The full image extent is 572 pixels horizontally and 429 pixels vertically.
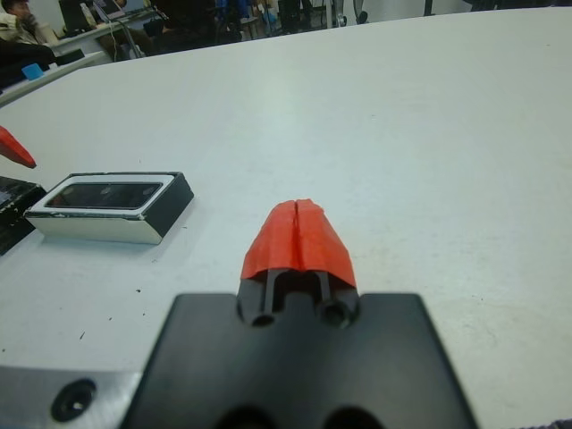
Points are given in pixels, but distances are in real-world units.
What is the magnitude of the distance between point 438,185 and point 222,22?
5.913ft

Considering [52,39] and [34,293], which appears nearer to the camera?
[34,293]

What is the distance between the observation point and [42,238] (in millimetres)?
191

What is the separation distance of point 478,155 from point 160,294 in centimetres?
20.7

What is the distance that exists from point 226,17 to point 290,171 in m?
1.756

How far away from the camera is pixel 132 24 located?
162.1cm

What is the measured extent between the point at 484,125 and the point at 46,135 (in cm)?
50.2

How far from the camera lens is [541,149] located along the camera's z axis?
0.538 feet

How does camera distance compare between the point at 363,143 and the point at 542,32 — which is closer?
the point at 363,143

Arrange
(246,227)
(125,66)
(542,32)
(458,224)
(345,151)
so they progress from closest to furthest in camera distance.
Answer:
(458,224)
(246,227)
(345,151)
(542,32)
(125,66)

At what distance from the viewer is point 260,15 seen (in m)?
2.009

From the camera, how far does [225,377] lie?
0.149ft

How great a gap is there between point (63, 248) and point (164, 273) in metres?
0.089

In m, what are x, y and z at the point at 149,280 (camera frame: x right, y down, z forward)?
(-0.079, 0.027, 0.146)

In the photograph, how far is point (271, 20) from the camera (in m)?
2.156

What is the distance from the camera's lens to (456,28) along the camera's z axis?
38.1 cm

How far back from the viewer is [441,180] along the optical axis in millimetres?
160

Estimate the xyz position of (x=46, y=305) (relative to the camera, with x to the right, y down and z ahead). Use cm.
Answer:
(-13.8, 4.1, 14.5)

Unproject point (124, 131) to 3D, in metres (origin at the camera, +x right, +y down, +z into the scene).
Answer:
(-0.199, -0.117, 0.311)

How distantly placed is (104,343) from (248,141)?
18.4 centimetres

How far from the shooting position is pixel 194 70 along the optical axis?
1.471ft

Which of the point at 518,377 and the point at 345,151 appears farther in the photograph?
the point at 345,151

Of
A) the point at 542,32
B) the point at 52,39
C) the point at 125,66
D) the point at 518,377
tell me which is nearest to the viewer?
the point at 518,377
